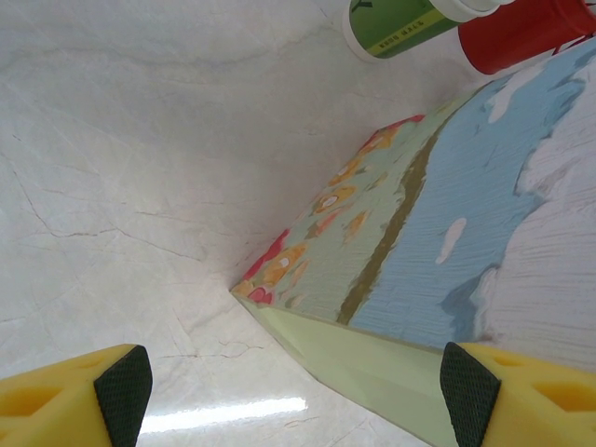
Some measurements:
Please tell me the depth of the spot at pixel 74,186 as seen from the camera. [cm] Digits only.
22.7
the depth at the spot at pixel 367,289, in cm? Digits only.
15.7
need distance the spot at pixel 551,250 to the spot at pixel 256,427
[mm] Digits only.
246
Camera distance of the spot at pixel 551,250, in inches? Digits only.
4.2
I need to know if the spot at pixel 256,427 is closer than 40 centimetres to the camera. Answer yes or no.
Yes
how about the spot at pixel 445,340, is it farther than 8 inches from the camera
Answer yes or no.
No
